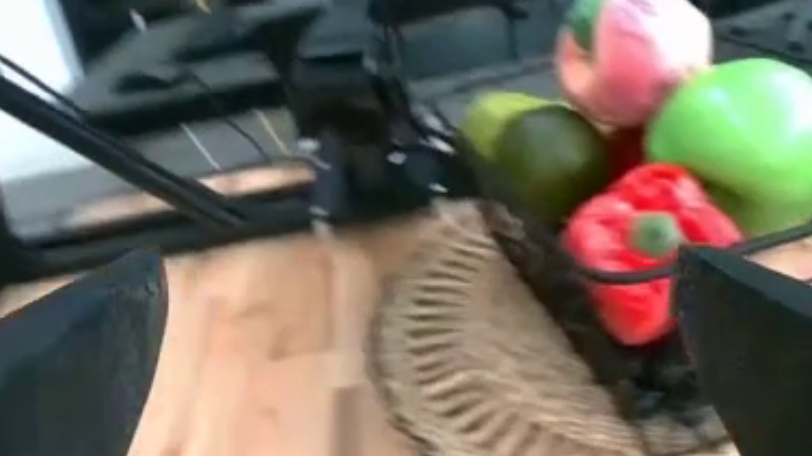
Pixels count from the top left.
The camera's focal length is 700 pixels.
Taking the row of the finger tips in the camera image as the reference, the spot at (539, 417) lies below it.
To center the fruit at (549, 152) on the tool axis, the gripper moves 8.6 cm to the right and 7.2 cm down.
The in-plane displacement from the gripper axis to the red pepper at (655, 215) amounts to 11.2 cm to the right and 7.2 cm down.
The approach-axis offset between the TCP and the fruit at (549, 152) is 24.6 cm.
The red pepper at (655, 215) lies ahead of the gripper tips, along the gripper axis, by 17.0 cm.
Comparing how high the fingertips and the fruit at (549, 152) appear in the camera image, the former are lower.
